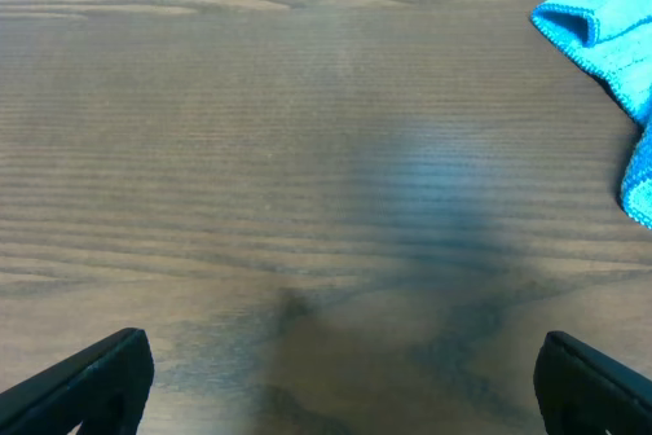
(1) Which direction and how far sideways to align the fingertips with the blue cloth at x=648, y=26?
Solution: Just about 7.1 inches to the right.
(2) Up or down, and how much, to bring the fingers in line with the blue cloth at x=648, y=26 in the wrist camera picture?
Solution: Go 2.3 inches up.
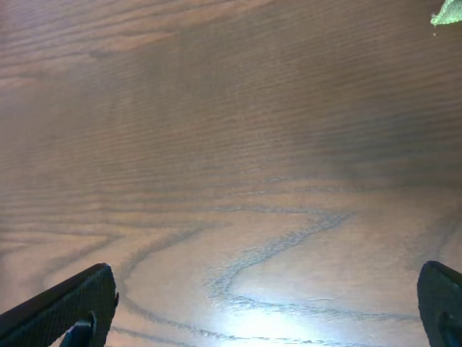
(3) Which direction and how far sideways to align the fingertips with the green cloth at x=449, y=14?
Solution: Just about 4.8 inches to the right.
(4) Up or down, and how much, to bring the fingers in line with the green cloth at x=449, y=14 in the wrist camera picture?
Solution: Go 3.2 inches up.
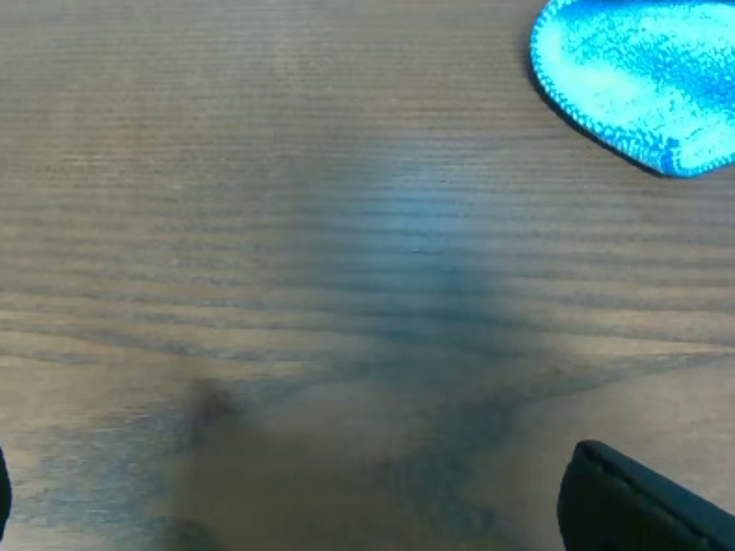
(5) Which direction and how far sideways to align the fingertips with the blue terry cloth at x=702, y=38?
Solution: Just about 5.8 inches to the right.
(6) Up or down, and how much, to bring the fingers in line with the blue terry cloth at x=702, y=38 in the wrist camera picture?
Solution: Go 1.9 inches up.
